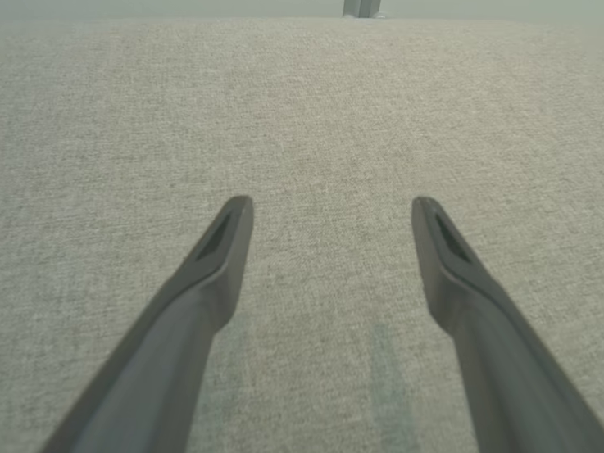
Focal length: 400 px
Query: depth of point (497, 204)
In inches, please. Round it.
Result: 7 in
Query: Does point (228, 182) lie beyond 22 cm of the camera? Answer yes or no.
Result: No
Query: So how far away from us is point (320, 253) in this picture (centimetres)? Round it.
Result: 15 cm
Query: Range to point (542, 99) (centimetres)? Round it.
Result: 23 cm
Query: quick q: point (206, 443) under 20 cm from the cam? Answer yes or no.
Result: Yes
